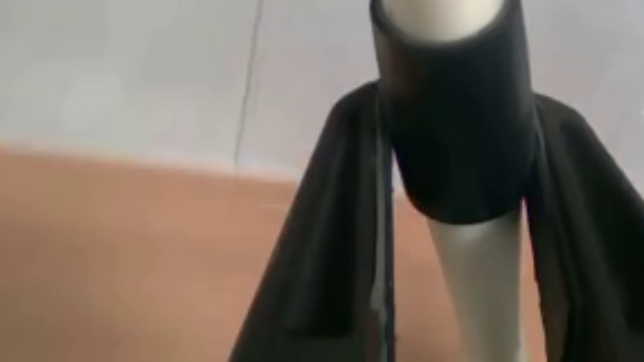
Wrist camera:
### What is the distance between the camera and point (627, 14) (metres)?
0.658 m

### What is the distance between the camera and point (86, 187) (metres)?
0.678 m

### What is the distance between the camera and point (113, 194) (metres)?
0.679 m

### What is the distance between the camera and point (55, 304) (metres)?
0.581 m

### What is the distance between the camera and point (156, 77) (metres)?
0.701 m

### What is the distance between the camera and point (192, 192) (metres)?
0.703 m

